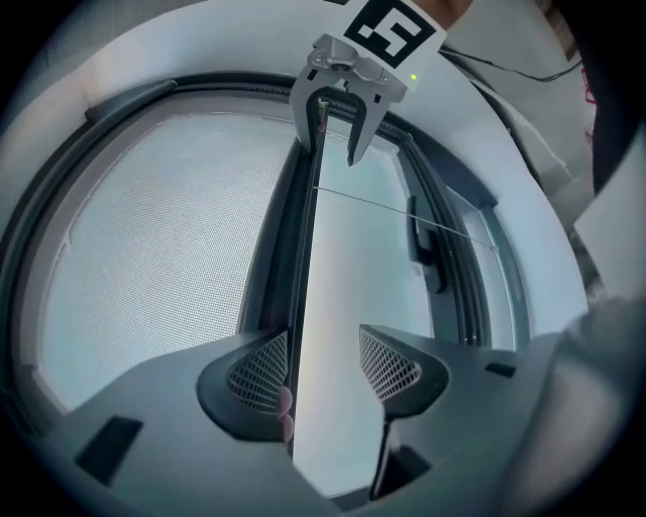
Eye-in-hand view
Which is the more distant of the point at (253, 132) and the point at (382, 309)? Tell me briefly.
The point at (253, 132) is farther.

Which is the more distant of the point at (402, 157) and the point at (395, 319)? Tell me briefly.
The point at (402, 157) is farther.

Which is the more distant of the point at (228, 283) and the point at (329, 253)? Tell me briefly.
The point at (329, 253) is farther.

